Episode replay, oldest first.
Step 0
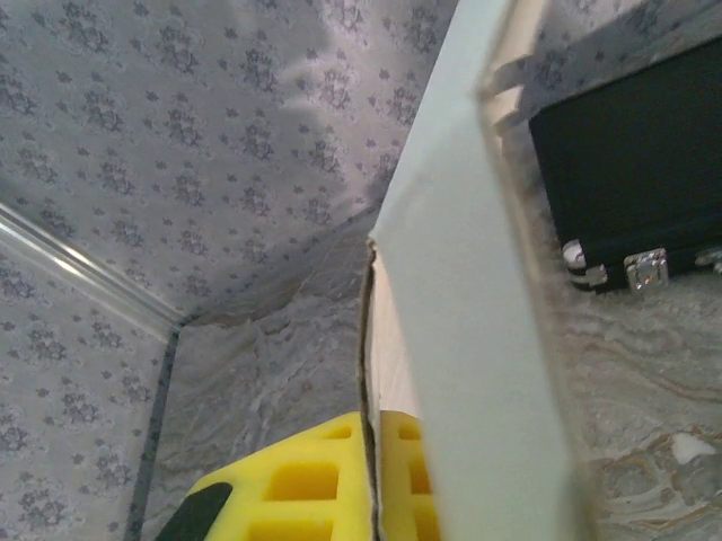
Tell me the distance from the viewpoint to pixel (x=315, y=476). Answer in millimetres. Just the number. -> 71
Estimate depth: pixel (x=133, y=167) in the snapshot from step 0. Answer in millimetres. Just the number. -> 548
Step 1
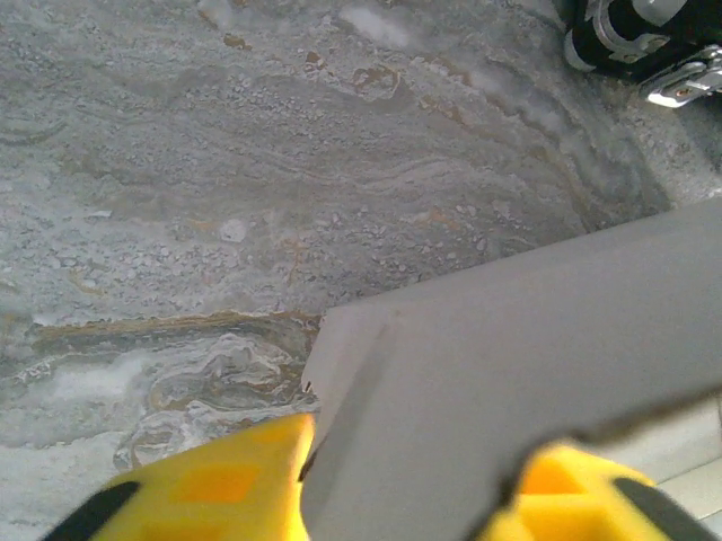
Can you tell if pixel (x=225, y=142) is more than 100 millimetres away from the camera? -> yes
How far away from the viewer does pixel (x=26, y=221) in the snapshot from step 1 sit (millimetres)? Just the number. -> 177
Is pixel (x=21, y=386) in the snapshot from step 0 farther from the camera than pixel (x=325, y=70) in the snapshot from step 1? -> yes
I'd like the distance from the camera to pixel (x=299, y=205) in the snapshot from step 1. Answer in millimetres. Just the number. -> 197
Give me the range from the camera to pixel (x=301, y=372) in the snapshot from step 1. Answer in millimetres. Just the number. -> 196
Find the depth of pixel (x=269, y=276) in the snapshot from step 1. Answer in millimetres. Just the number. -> 194
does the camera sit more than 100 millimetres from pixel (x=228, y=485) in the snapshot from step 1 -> no
